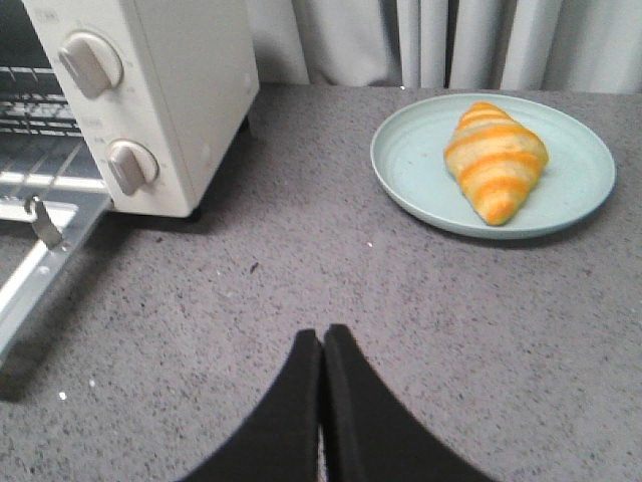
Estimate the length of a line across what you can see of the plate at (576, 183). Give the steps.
Physical size ≈ 19.8 cm
Edges: (373, 166), (614, 166)
Apparent size = 614 - 373 = 241 px
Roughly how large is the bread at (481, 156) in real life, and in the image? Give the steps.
Physical size ≈ 8.2 cm
Edges: (452, 135), (529, 191)
Apparent size = sqrt((529 - 452)^2 + (191 - 135)^2) = 95 px
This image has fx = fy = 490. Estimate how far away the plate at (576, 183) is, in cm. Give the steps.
Distance = focal length * physical size / apparent size = 490 * 19.8 / 241 = 40.3 cm
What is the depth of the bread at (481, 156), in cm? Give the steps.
Distance = focal length * physical size / apparent size = 490 * 8.2 / 95 = 42.3 cm
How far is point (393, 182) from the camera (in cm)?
44.6
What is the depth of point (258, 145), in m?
0.513
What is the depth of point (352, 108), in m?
0.553
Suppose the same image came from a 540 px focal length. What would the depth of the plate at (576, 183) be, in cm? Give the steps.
Distance = focal length * physical size / apparent size = 540 * 19.8 / 241 = 44.4 cm
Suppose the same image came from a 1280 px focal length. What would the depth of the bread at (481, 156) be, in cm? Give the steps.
Distance = focal length * physical size / apparent size = 1280 * 8.2 / 95 = 110.5 cm
